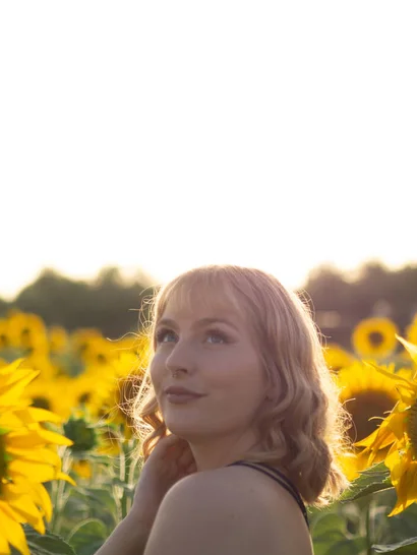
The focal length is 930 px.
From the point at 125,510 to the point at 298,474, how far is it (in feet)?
3.64

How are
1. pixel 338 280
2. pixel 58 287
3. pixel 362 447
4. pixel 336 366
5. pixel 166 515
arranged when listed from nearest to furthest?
pixel 166 515 → pixel 362 447 → pixel 336 366 → pixel 338 280 → pixel 58 287

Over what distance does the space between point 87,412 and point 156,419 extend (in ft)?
4.44

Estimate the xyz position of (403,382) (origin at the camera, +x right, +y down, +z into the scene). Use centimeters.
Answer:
(44, 24, 211)

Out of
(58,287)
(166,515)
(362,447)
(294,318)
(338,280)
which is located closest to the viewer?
(166,515)

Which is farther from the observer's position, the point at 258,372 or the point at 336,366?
the point at 336,366

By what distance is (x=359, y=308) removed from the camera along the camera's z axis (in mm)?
13690

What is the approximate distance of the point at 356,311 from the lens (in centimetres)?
1351

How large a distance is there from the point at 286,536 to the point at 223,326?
457 millimetres

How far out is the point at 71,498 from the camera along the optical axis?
4.19 meters

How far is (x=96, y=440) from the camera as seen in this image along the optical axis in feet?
11.1

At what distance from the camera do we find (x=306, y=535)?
193 centimetres

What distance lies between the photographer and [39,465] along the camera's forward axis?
1.89 meters

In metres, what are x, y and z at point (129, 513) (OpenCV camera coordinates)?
(-0.19, 0.57, 2.27)

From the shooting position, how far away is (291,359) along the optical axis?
209 cm

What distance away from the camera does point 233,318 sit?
6.68 feet

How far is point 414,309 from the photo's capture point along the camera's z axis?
1030cm

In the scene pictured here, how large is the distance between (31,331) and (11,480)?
24.1 ft

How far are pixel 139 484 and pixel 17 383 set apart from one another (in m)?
0.56

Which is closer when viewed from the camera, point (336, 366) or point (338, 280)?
point (336, 366)

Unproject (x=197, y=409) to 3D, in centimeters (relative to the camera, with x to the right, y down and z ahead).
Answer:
(-2, 28, 197)

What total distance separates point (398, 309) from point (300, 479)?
9.76 m

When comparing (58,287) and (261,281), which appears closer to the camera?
(261,281)
